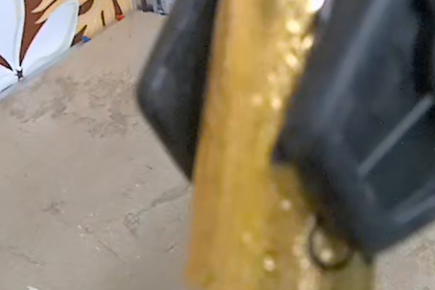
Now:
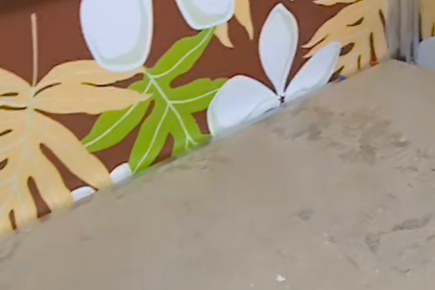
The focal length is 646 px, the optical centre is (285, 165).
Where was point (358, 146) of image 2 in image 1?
[108, 116]
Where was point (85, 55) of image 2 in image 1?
out of view
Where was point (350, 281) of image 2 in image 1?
[111, 274]
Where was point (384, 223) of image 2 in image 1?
[142, 199]
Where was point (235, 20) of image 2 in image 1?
out of view
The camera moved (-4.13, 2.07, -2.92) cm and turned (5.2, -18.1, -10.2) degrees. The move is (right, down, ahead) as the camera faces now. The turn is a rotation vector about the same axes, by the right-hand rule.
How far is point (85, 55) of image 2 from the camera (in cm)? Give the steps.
In image 1: out of view, so can't triangulate
Estimated depth ≈ 63.8 cm
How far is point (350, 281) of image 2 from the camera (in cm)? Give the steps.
In image 1: (111, 274)
Lens distortion: small, but non-square pixels can throw off triangulation
Estimated depth ≈ 49.5 cm
